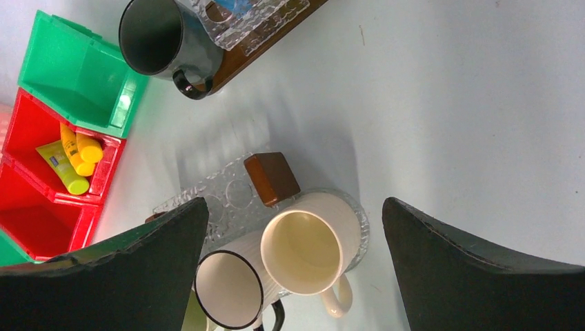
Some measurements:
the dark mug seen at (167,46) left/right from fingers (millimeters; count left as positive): 166
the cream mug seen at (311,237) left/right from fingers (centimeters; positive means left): -2.2
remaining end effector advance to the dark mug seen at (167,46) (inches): 11.1
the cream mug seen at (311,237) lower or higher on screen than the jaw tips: lower
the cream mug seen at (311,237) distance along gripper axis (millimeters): 92
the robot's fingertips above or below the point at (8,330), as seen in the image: above
